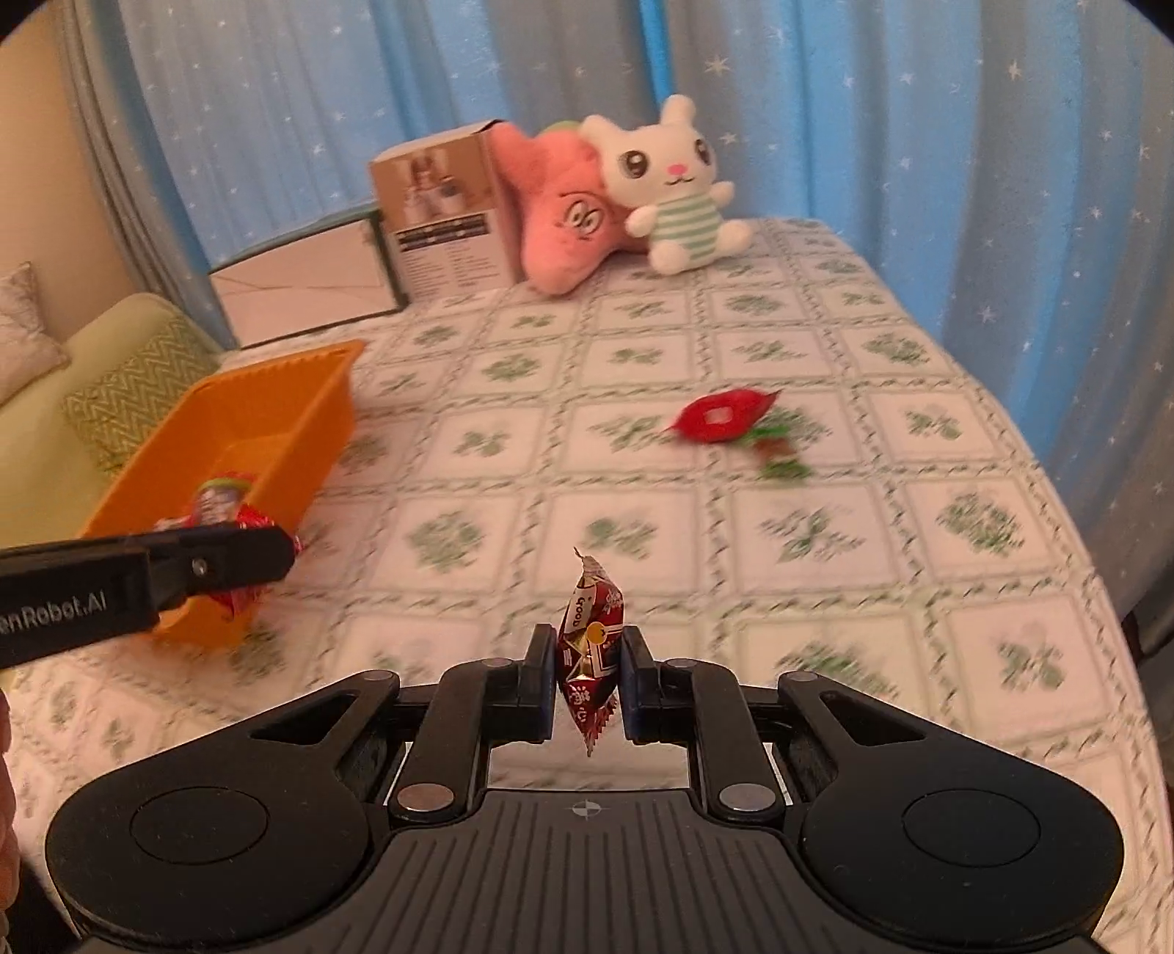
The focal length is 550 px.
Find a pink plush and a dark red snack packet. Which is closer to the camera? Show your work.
Pink plush: at (572, 227), depth: about 50.8 cm
Dark red snack packet: at (723, 415), depth: about 30.9 cm
Compare the depths: 30.9 < 50.8
Answer: dark red snack packet
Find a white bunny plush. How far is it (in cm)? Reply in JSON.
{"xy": [658, 170], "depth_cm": 44.5}
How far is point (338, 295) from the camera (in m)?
0.57
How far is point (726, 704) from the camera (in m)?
0.08
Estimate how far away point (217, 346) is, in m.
1.25
